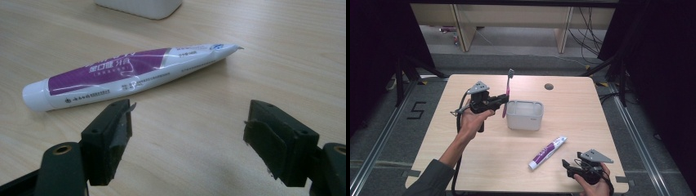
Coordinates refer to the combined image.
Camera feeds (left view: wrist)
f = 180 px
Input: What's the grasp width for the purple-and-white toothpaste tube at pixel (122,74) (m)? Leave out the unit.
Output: 0.036
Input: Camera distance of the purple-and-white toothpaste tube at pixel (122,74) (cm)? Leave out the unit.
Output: 15.9
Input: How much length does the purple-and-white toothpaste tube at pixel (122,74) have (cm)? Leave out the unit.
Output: 18.8
